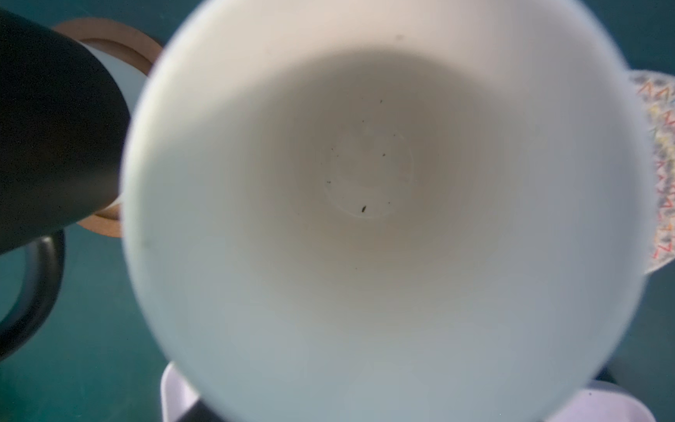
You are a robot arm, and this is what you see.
between the spot at (77, 16) and the spot at (619, 403) which is further from camera spot at (619, 403)
between the spot at (149, 341) and the spot at (592, 4) which is further from camera spot at (149, 341)
between the spot at (658, 12) and the spot at (123, 395) which is further from camera spot at (123, 395)
How far from the camera would you say the spot at (142, 343) is? [meters] Number only. 0.196
Could you work out the distance between the spot at (592, 4) and the spot at (149, 341)? [meters] Number only. 0.326
dist the spot at (619, 403) to the spot at (77, 16)? [meters] Number only. 0.394
